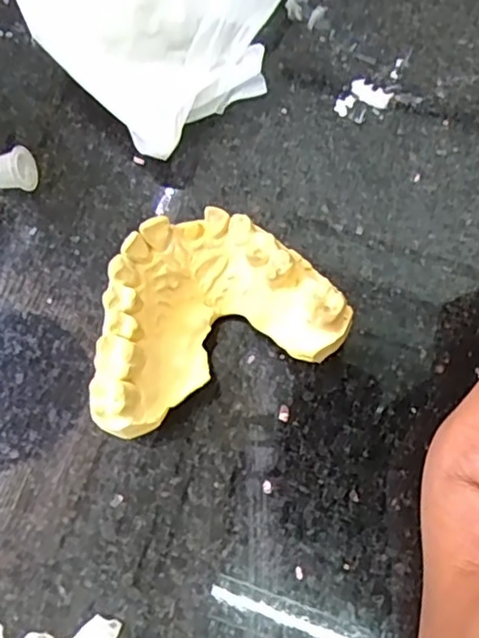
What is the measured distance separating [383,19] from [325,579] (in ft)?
0.592

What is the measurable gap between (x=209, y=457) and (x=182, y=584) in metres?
0.033

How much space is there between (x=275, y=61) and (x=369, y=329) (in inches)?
3.86

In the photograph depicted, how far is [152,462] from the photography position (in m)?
0.183

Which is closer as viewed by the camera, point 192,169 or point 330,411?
point 330,411

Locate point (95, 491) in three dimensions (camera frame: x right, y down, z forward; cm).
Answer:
(-4.0, 4.8, 18.2)

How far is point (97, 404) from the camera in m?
0.163

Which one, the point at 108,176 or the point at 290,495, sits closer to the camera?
the point at 290,495

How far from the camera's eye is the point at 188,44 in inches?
8.30

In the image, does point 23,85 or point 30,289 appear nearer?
point 30,289

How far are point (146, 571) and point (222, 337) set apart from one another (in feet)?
0.218

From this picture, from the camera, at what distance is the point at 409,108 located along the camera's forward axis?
0.680 ft

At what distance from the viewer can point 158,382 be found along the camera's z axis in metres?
0.173

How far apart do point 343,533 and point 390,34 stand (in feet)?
0.533

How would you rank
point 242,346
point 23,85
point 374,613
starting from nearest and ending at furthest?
point 374,613, point 242,346, point 23,85

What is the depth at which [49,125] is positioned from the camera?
0.706ft

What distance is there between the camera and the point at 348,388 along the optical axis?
0.604ft

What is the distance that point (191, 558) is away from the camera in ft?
0.576

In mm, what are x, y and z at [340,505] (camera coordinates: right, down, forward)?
(28, 51, 176)

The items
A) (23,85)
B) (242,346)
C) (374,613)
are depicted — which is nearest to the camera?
(374,613)

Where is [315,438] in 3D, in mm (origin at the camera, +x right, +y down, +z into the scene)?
(22, 34, 181)

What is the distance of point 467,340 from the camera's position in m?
0.185

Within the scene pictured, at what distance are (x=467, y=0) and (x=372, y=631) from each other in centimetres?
20.2
